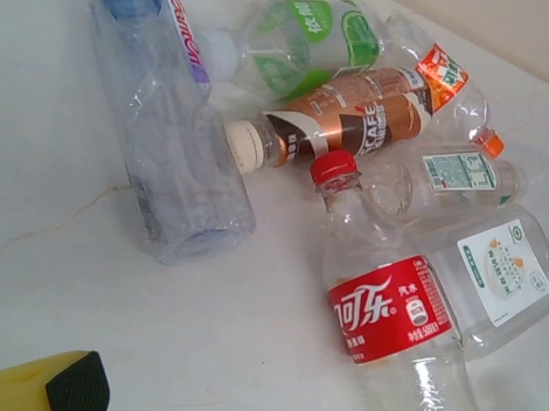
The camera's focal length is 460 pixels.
In image terms, the vertical direction the red label seen at (390, 311) must move to reach the bottle seen at (186, 180) is up.
As seen in the photo, from the red label seen at (390, 311) the gripper is off to the left.
Measured against the bottle seen at (186, 180), the red label seen at (390, 311) falls to the right in the image.
